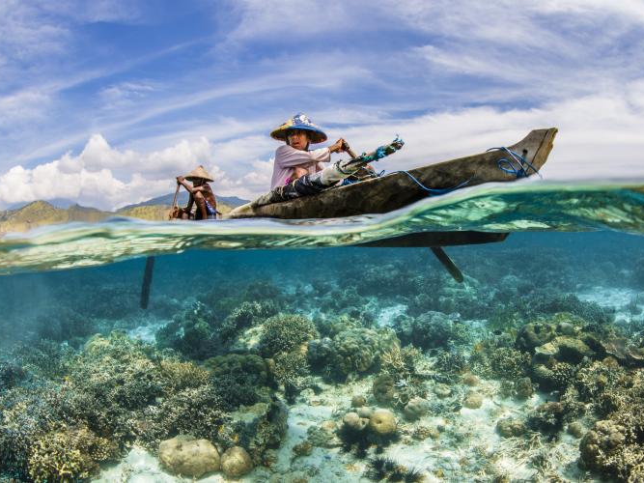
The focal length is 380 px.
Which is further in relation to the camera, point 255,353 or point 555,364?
point 255,353

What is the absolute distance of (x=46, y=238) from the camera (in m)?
8.96

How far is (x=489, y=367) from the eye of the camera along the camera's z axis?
34.8ft

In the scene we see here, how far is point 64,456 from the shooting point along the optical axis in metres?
7.23

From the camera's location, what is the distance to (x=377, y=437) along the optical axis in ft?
26.4

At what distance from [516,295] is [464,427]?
42.1ft

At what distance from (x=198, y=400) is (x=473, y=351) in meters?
8.06

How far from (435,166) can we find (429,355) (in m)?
8.58

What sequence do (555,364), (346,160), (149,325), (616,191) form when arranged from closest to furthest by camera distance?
(346,160) → (616,191) → (555,364) → (149,325)

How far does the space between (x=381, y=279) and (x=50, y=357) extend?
50.8 feet

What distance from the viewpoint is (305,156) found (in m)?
6.41

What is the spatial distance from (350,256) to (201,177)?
26.7m

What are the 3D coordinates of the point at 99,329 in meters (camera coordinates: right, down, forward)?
(-11.32, 4.51, 19.99)

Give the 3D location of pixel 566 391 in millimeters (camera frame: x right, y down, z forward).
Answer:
(5819, 3570, 8829)

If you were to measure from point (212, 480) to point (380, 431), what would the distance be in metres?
3.43

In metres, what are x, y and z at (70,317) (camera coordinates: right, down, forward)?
(-13.33, 4.03, 20.89)

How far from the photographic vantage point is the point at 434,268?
2444cm

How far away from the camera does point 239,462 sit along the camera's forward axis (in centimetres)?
738

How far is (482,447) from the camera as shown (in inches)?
306

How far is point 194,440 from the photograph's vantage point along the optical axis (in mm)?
7802

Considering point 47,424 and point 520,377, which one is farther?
point 520,377

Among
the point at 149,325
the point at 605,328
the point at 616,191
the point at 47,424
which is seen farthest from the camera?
the point at 149,325
